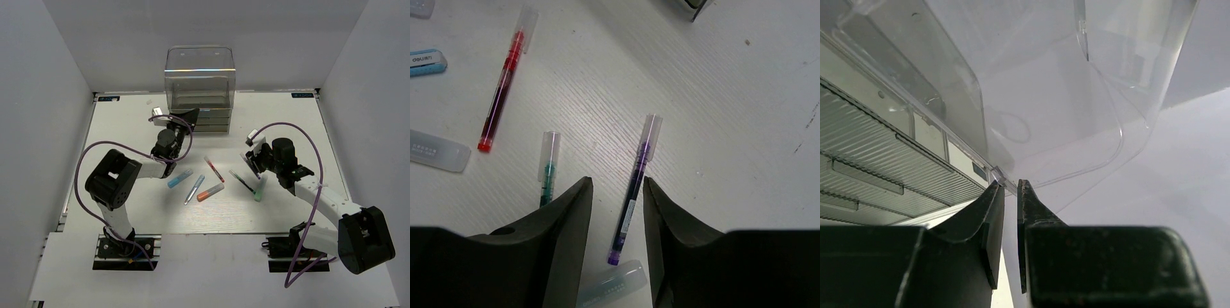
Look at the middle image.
Input: To grab the blue marker at (425, 61), do I steer left or right? Answer in a sentence.
Output: From the hand's current position, the blue marker at (425, 61) is to the left.
Input: Estimate the distance between the fingertips and the green pen at (549, 165). Roughly is fine. Answer in a sentence.
Output: The gap from the gripper tips to the green pen at (549, 165) is around 106 mm.
